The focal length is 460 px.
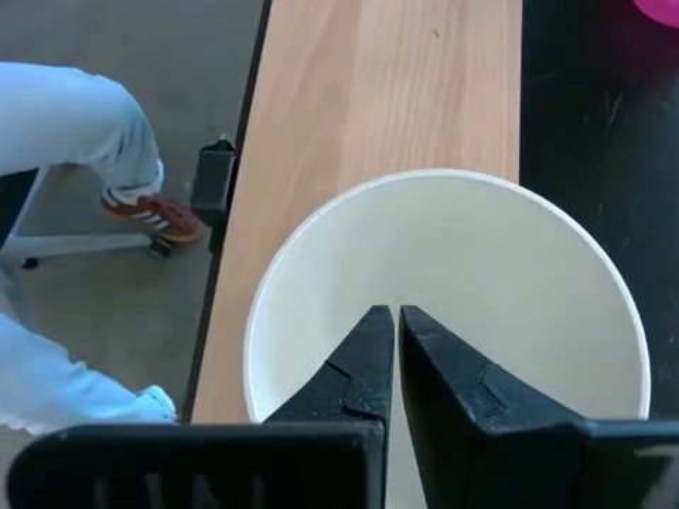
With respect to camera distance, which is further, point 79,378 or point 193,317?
point 193,317

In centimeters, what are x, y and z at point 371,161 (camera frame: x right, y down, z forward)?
(2.3, -6.4, 32.0)

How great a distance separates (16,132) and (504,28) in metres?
0.623

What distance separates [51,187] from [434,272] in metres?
1.283

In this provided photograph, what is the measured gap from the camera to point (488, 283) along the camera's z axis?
0.212 m

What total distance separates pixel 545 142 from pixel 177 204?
3.200 feet

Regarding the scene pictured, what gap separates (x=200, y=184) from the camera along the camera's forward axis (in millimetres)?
317

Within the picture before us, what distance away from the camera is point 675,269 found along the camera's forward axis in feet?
1.095

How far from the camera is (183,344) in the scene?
3.558ft

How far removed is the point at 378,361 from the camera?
7.6 cm

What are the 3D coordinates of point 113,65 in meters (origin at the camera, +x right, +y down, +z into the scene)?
(-0.629, -0.528, 1.310)

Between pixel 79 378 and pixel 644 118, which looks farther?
pixel 79 378

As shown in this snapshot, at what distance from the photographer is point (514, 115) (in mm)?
324

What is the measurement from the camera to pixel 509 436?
1.86 inches

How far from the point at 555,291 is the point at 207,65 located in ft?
4.296

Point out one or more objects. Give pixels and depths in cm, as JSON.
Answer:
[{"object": "white bowl", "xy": [447, 303], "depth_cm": 22.7}, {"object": "shelf", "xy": [391, 99], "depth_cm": 33.1}]

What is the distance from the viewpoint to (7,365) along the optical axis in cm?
59.8
